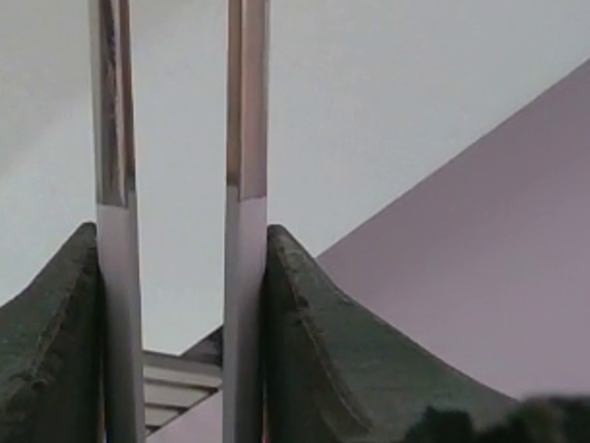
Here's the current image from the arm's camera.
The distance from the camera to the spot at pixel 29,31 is 10.6 in.
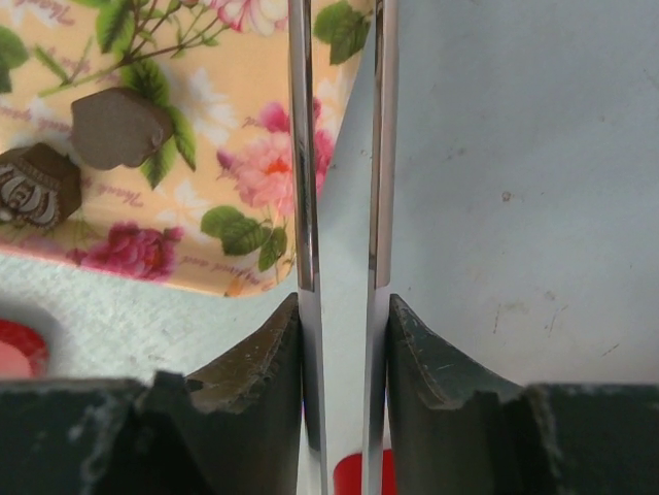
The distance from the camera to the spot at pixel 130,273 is 6.1 in.
